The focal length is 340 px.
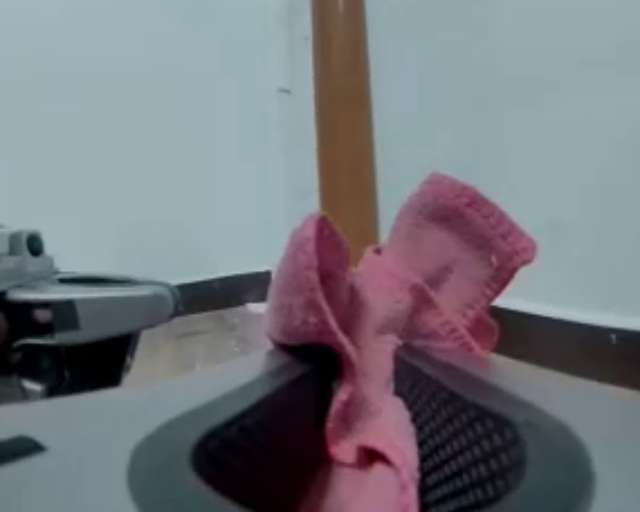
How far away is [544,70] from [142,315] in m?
0.53

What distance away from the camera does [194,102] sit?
800 millimetres

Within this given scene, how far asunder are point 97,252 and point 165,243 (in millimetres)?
171

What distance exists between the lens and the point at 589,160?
0.34 metres

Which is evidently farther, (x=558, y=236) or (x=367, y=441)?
(x=558, y=236)

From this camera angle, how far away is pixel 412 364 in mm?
101

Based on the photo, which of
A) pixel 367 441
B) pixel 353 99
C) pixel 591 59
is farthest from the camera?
pixel 591 59

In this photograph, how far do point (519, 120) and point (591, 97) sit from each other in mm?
113

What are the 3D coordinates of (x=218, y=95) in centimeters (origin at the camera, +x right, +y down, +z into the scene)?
(-27.9, -41.3, 82.2)

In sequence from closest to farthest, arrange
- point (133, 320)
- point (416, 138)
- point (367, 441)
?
point (367, 441) → point (133, 320) → point (416, 138)

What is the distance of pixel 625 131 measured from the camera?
291 millimetres

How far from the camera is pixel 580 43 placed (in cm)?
30.2

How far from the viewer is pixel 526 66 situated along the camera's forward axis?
381mm

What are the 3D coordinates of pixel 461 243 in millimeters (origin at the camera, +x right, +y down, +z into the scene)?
(48, -3, 109)

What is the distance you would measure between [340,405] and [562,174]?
0.45m

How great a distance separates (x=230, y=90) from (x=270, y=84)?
0.855 ft

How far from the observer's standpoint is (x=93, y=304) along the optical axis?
19.0cm

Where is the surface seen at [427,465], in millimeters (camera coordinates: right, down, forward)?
(32, 68, 100)

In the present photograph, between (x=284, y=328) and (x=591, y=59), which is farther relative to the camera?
(x=591, y=59)

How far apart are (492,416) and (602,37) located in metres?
0.48

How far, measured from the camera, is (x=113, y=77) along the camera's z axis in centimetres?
70.2

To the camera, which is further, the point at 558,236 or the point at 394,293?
the point at 558,236

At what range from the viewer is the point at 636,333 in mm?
320
